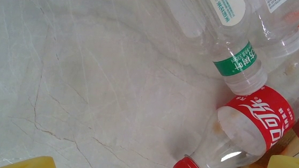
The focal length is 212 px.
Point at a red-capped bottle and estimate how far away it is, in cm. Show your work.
Location: (243, 130)
Endpoints: (243, 96), (276, 141)
Apparent size = sqrt((276 - 243)**2 + (141 - 96)**2) = 56 px
True size ~ 5.3 cm
Distance from the camera = focal length * true size / apparent size = 212 * 5.3 / 56 = 20.1 cm
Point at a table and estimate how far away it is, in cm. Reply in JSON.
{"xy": [72, 65], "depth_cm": 18.4}
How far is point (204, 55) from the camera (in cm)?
23.6
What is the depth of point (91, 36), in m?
0.188
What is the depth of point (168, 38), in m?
0.218
